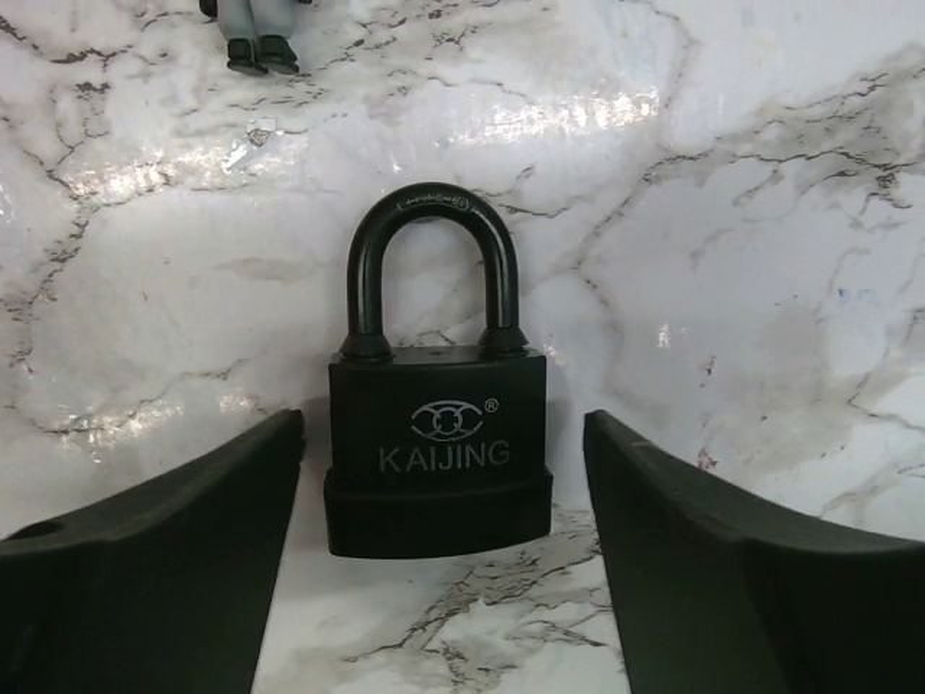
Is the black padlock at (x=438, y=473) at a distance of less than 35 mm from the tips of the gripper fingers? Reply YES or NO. YES.
